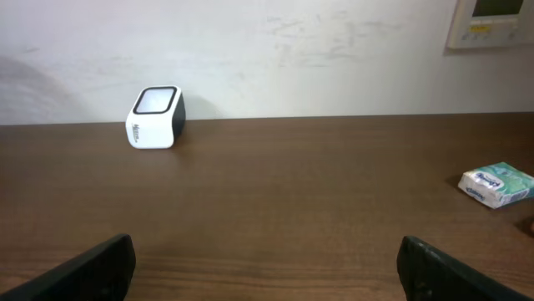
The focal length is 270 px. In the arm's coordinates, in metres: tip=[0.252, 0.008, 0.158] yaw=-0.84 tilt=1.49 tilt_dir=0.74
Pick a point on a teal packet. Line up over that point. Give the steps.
Teal packet: at (497, 184)
Going straight down, the gripper lands: below the image
Offset right in the image ≈ 0.287 m
Offset up in the image ≈ 0.214 m
Image right, in the arm's axes = (cos(yaw), sin(yaw)) = (cos(-0.84), sin(-0.84)) = (0.667, -0.745)
Image up, in the arm's axes = (-sin(yaw), cos(yaw)) = (0.745, 0.667)
Move = offset right × image right + offset up × image up = 0.287 × (0.667, -0.745) + 0.214 × (0.745, 0.667) = (0.351, -0.071) m
New position = tip + move = (0.252, 0.008) + (0.351, -0.071) = (0.603, -0.063) m
Length of the move = √(0.351² + (-0.071)²) = 0.358 m
Lined up before the move (within 0.02 m)? 0.358 ≥ 0.02, so no
